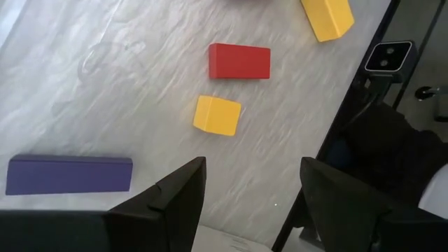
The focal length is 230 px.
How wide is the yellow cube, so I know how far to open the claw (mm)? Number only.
40
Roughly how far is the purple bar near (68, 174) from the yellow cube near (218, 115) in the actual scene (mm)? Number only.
119
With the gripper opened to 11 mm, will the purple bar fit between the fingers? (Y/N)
N
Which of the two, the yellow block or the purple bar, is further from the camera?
yellow block
